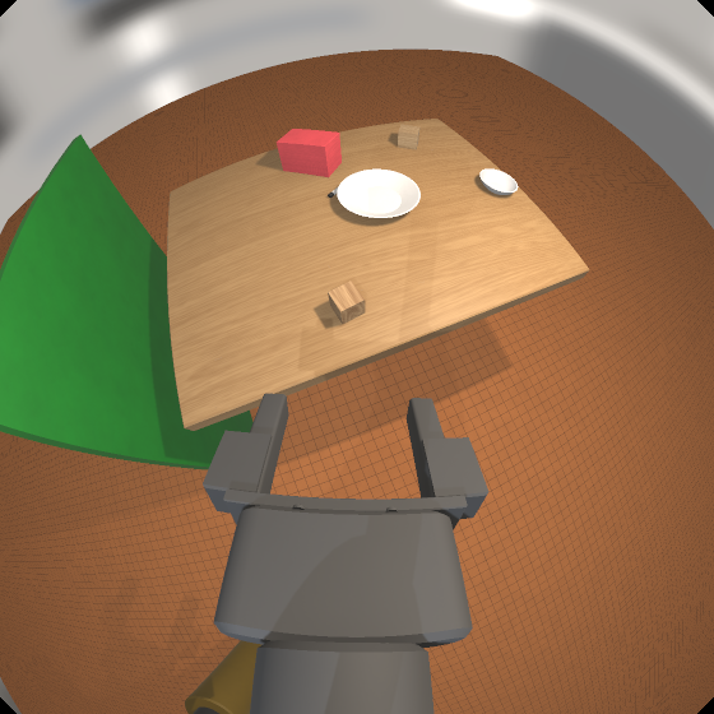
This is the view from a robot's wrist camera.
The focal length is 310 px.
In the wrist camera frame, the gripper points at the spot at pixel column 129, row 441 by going down.
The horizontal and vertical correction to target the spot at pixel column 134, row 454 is 33 centimeters to the left and 20 centimeters down.
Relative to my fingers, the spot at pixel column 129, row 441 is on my left.
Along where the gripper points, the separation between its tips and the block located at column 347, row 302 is 22 centimeters.
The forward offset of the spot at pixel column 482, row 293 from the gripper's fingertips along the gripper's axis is 27 centimeters.
